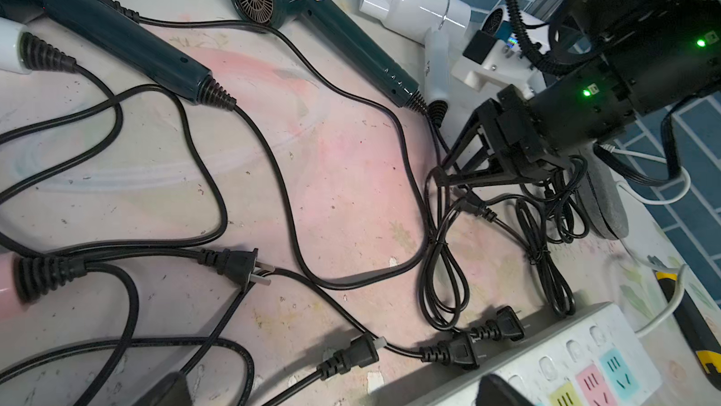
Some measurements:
For alignment with the loose plug at [350, 355], what lateral step should the arm take? Answer in a sentence.
The off-center distance of the loose plug at [350, 355] from the gripper centerline is 0.011 meters right.

Determine if the end effector, advanced 0.04 meters along its pointing direction, would still be short of the loose plug at [350, 355].
yes

